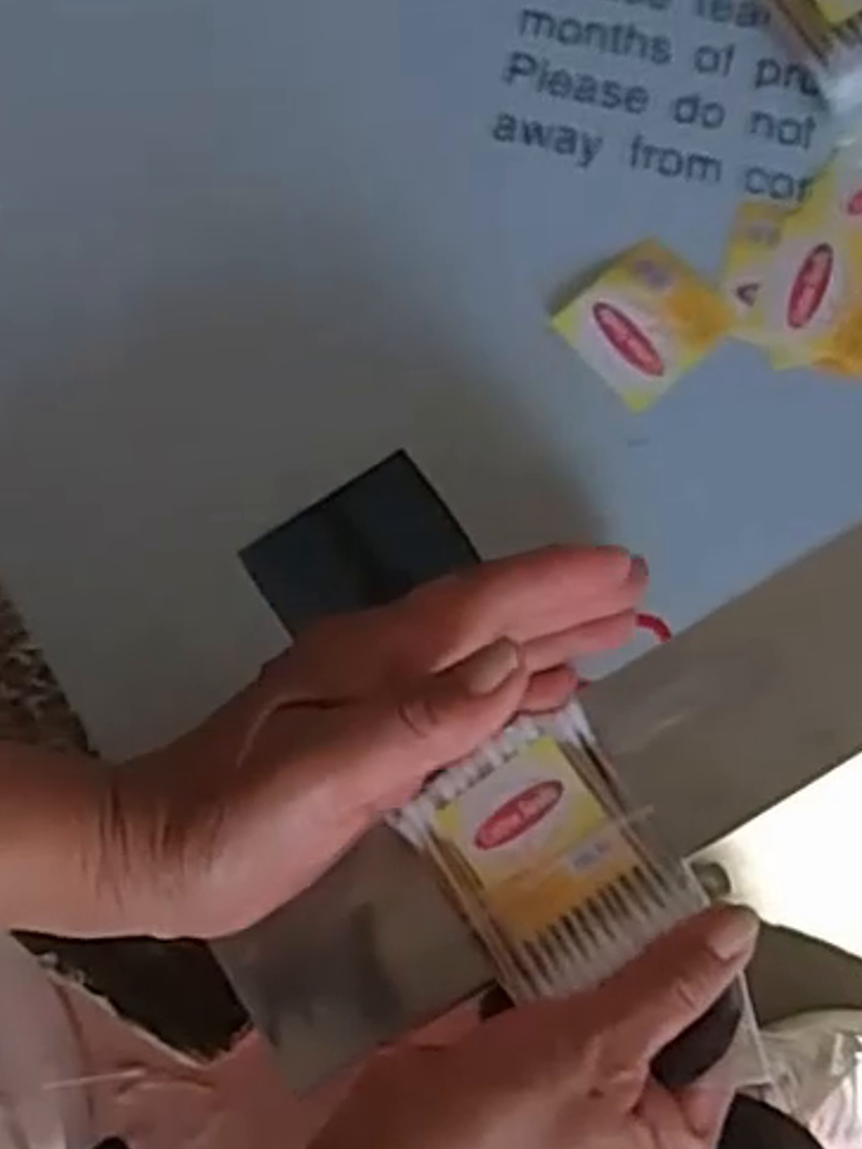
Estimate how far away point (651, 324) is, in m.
0.40
